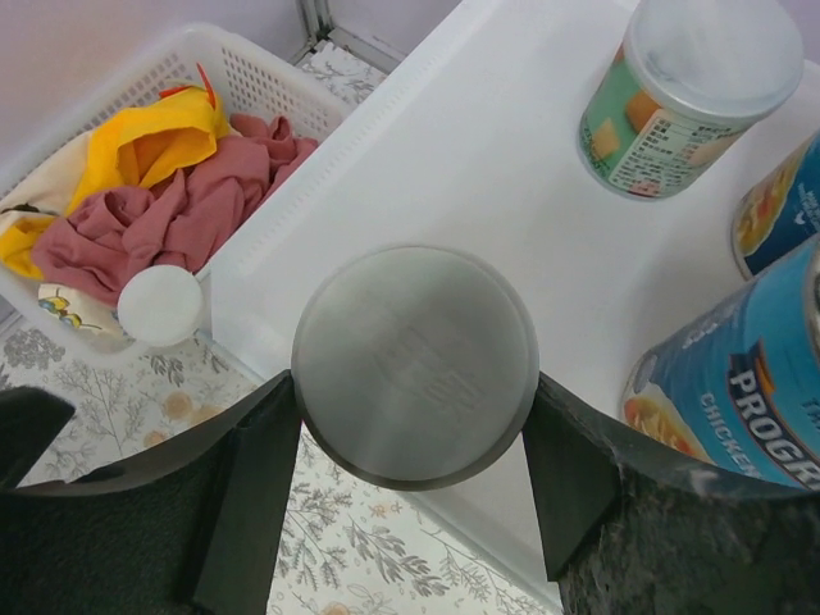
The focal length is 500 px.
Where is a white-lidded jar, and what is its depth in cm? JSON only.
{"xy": [701, 69], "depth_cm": 18.5}
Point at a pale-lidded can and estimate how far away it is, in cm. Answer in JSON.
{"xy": [727, 391], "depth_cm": 13.9}
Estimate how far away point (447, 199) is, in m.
0.24
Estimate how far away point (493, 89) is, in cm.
26.2
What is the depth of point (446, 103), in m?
0.26
